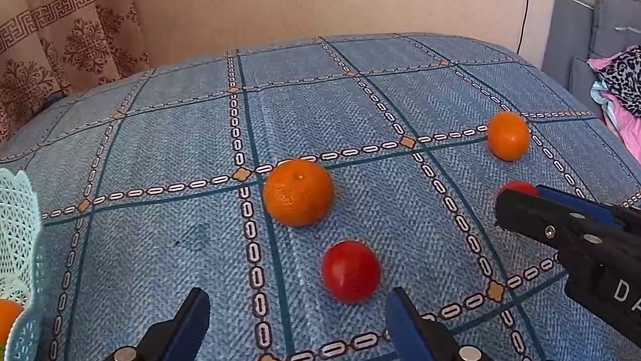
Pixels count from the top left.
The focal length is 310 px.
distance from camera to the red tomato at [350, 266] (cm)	13.7
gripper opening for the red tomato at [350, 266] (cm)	2.7
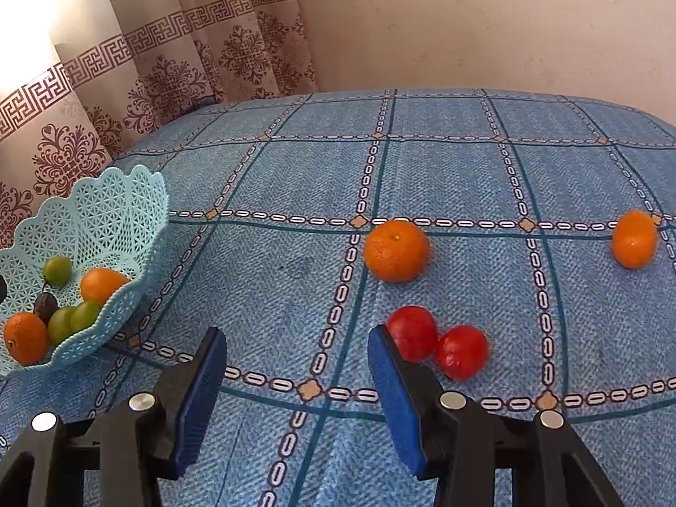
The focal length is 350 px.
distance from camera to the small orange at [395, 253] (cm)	19.1
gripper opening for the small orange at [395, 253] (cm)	3.9
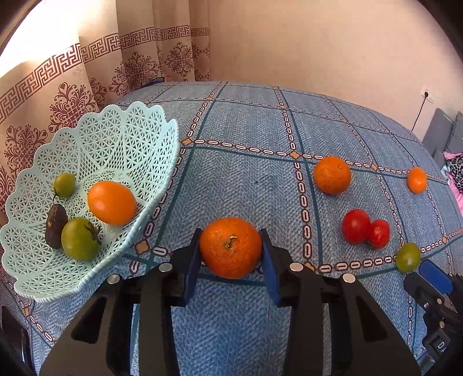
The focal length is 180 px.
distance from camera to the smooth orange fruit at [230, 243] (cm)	9.4
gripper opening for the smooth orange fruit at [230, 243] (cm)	3.6
